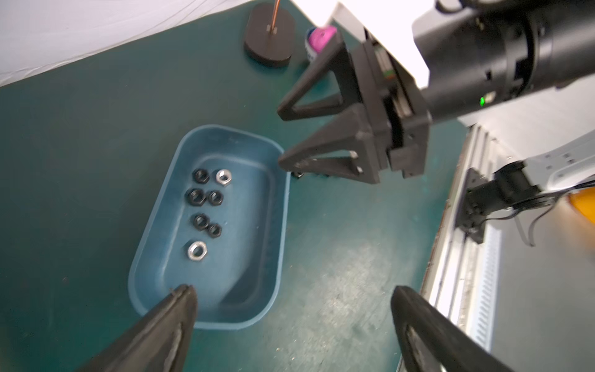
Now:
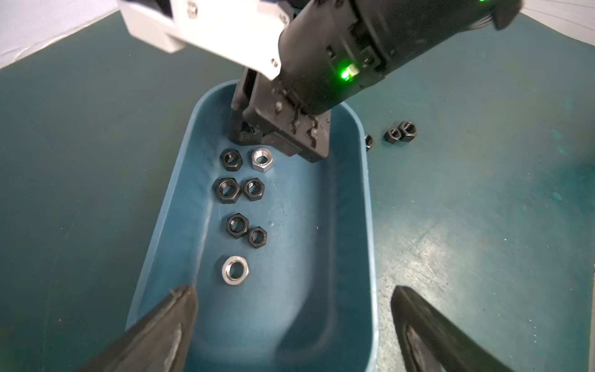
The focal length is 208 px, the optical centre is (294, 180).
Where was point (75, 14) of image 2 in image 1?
[82, 45]
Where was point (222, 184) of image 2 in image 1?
[193, 193]
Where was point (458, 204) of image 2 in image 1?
[353, 219]
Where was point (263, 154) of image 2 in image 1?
[225, 174]
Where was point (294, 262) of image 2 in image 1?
[239, 249]
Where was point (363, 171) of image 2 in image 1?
[286, 193]
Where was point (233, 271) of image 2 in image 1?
[196, 251]
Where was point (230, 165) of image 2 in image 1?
[200, 180]
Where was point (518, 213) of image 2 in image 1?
[389, 228]
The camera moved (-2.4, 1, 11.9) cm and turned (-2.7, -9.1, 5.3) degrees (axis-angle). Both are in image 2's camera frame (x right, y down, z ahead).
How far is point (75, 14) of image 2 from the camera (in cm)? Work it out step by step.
Same point in image 1: (82, 45)
Lens distortion: small, but non-square pixels can throw off triangulation
Estimated depth ≈ 28.5 cm
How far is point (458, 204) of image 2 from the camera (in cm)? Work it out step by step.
Same point in image 1: (353, 219)
Lens distortion: small
Corrected for the turn = (353, 219) rotated by (2.7, 9.1, -5.3) degrees = (393, 204)
Disparity in x = 393 - 458 = -65 px
Pixels from centre = 393 - 294 = 99 px
Depth = (focal length × move right - pixels from centre × move ahead) / disparity = (208 × (-2.4) - 99 × 11.9) / (-65) = (-499.2 - 1178.1) / (-65) = -1677.3 / (-65) = 25.8 cm
